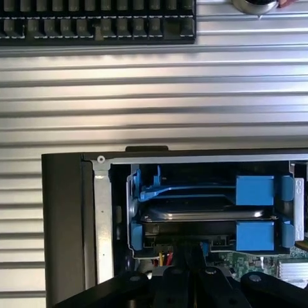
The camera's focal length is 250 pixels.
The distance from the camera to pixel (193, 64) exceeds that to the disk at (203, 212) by 15.2 cm.
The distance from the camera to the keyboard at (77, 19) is 30.5 cm.
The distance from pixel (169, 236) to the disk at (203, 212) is 3.0 cm.
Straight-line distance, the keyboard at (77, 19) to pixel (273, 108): 27.0 cm.
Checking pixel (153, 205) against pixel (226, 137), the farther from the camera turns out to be pixel (226, 137).
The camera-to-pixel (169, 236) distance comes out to 17.9 cm.
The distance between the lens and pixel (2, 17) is 31.7 cm.
